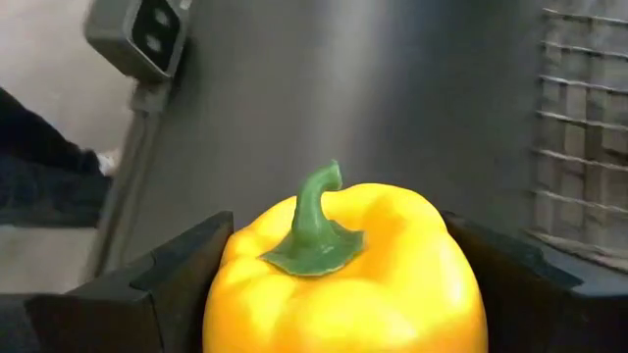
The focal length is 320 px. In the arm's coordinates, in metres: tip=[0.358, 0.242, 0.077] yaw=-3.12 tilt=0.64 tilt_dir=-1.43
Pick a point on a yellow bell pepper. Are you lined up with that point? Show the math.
Yellow bell pepper: pixel (345, 269)
Spot straight below the gripper: (344, 231)
Gap right in the picture ≈ 0.000 m
Gap up in the picture ≈ -0.012 m
Picture right, in the arm's axes = (cos(yaw), sin(yaw)) = (cos(-3.12), sin(-3.12)) = (-1.000, -0.022)
Picture up, in the arm's axes = (-sin(yaw), cos(yaw)) = (0.022, -1.000)
Move = gap right × picture right + gap up × picture up = 0.000 × (-1.000, -0.022) + (-0.012) × (0.022, -1.000) = (0.000, 0.012) m
Goal = tip + move = (0.358, 0.242) + (0.000, 0.012) = (0.358, 0.254) m
Length of the move = √(0.000² + 0.012²) = 0.012 m
Lined up (within 0.02 m)? 0.012 < 0.02, so yes
